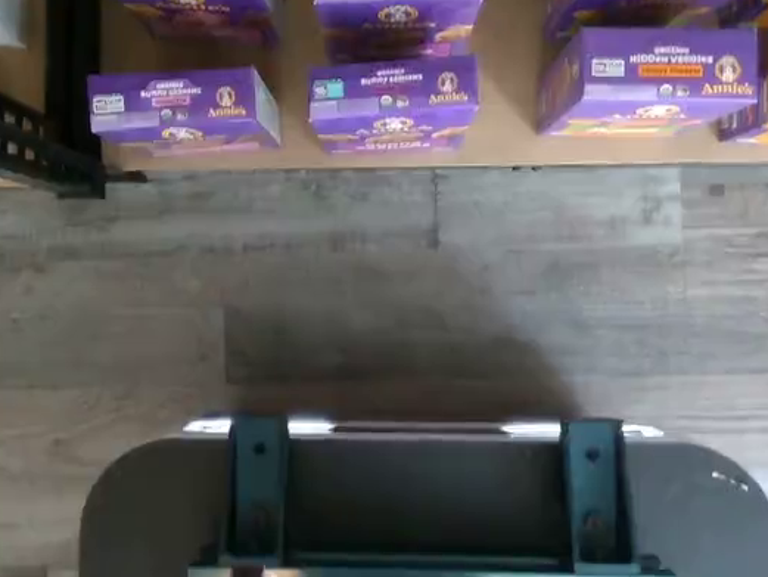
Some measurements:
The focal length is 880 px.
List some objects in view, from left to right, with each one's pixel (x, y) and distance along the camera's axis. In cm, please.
1. purple snack box: [214, 109], 73.0 cm
2. purple snack box: [412, 104], 72.3 cm
3. purple snack box: [606, 81], 71.1 cm

